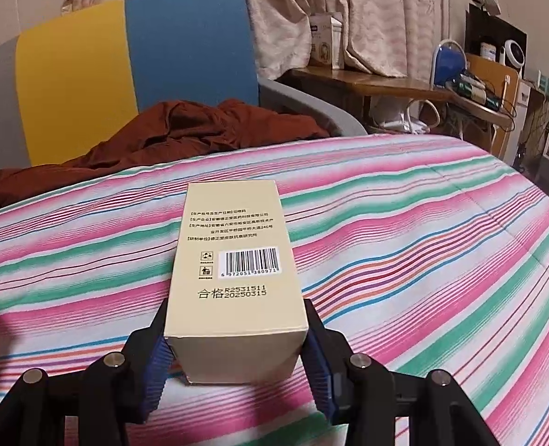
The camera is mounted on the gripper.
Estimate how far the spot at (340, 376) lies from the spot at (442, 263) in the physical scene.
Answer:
Roughly 17.0cm.
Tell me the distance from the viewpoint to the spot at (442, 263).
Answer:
Roughly 19.8cm.
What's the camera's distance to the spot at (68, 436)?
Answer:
Roughly 8.3cm.
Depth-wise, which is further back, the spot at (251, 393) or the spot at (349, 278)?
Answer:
The spot at (349, 278).
